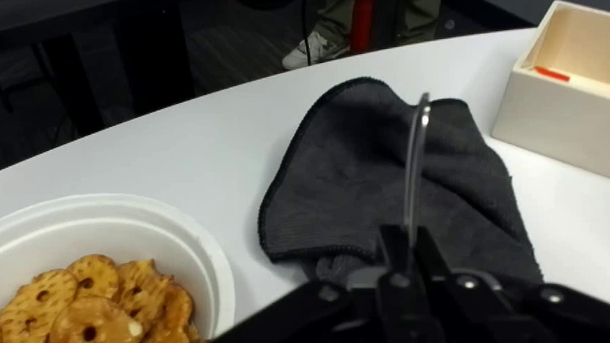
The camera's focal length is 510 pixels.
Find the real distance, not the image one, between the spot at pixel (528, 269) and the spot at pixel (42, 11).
About 0.350 meters.
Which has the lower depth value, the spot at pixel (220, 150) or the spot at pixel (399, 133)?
The spot at pixel (399, 133).
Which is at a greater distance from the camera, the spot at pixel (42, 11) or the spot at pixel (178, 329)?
The spot at pixel (42, 11).
